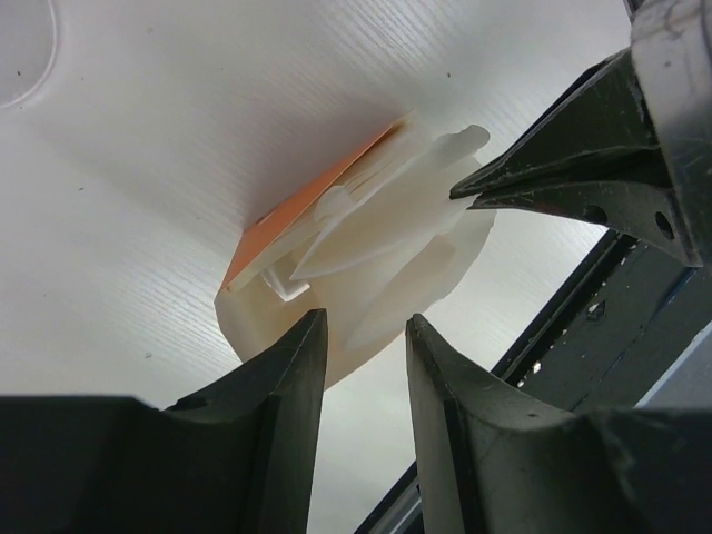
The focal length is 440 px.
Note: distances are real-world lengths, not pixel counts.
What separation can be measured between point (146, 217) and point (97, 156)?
4.0 centimetres

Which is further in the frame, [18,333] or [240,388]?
[18,333]

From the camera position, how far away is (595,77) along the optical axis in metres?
0.110

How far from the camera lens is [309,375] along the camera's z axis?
0.106 metres

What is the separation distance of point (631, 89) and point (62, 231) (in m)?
0.270

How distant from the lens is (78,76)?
22.0 cm

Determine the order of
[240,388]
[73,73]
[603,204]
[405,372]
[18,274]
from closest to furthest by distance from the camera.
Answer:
[240,388] → [603,204] → [73,73] → [18,274] → [405,372]

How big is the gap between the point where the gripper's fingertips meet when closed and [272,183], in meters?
0.141

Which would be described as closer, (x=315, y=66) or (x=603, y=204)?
(x=603, y=204)

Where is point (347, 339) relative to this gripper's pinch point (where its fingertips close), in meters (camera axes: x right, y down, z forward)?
(-0.006, 0.008, 0.013)

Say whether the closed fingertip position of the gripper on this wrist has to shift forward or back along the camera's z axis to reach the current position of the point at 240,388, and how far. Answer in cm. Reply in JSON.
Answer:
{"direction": "back", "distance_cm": 6.8}

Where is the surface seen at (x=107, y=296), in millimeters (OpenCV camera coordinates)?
(-151, 17, 257)

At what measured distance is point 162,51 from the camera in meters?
0.225

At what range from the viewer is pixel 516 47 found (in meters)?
0.268

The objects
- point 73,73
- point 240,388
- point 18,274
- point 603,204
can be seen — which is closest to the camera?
point 240,388

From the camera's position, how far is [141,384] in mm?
278

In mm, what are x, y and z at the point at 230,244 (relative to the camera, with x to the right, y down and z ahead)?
(-80, -14, 265)

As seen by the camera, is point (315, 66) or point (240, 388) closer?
point (240, 388)

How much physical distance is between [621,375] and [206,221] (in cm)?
35.5

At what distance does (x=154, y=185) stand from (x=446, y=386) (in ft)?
0.722

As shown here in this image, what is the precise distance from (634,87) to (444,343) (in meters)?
0.073

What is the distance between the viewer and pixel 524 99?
0.280 meters

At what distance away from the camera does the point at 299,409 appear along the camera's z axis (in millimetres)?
90

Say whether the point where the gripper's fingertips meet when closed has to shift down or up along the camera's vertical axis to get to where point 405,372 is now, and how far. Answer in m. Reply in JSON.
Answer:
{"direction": "down", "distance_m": 0.059}

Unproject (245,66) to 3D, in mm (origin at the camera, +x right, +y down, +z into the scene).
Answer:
(-64, -110, 236)

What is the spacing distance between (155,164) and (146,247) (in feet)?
0.160

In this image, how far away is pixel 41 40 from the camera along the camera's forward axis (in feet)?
0.696
